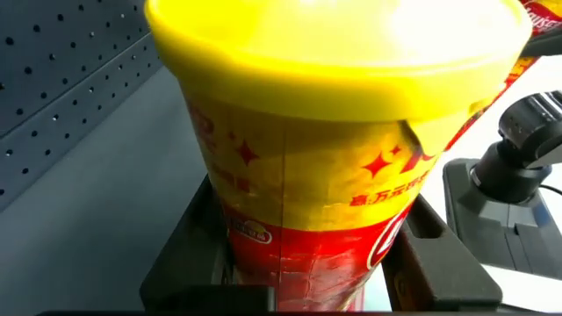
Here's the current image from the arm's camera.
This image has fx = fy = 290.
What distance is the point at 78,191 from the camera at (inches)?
It's about 10.3 in away.

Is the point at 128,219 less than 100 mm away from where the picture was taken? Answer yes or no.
No

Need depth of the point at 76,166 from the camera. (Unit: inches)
About 11.2 in from the camera.

